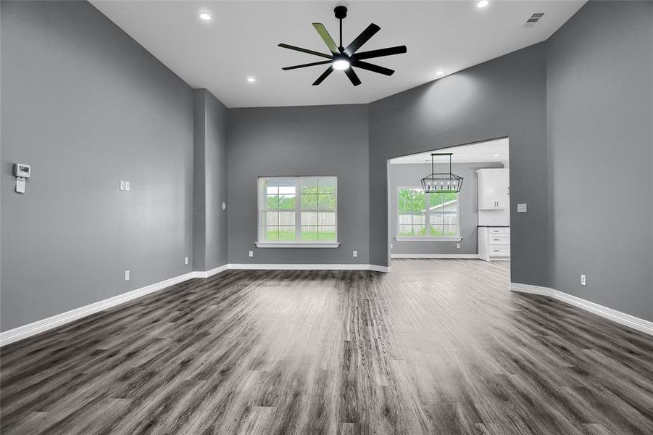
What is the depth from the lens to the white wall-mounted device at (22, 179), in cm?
252.3
